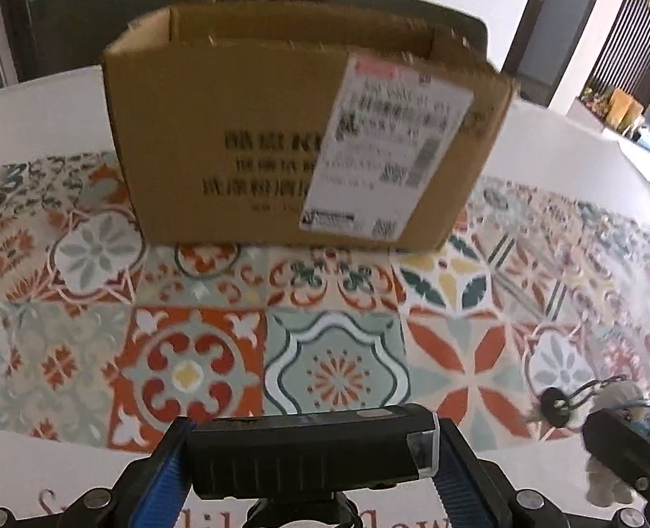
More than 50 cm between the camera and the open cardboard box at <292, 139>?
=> No
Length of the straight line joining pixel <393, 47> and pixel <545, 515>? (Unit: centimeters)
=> It comes to 34.6 cm.
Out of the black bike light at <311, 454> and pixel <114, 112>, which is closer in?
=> The black bike light at <311, 454> is closer to the camera.
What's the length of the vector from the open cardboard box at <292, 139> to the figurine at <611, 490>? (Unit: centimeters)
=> That's roughly 23.7 cm.
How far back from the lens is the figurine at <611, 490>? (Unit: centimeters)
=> That's 10.2 cm.
